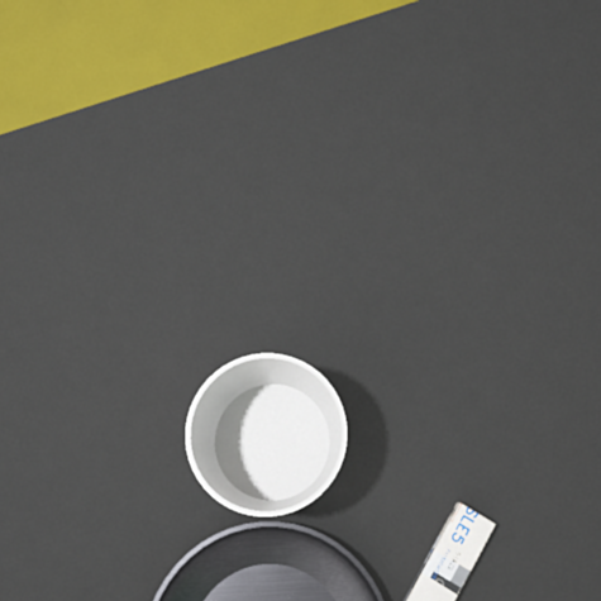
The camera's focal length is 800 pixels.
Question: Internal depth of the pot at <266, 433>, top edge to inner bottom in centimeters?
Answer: about 8 cm

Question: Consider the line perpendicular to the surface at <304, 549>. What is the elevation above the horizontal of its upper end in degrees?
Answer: about 65°

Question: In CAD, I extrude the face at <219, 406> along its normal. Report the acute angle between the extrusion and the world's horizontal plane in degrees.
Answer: about 8°

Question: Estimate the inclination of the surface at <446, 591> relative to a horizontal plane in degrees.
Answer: about 0°

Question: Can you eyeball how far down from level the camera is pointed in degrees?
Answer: about 76°

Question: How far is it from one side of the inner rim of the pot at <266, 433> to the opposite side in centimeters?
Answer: about 10 cm

